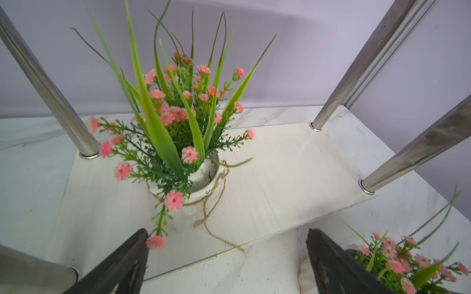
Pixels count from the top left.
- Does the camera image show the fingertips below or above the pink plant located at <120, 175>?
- below
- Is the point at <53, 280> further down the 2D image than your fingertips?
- yes
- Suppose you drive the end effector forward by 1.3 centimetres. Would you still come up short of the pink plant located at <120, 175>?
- yes
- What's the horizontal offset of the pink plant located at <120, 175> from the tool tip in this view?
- left by 7.4 centimetres
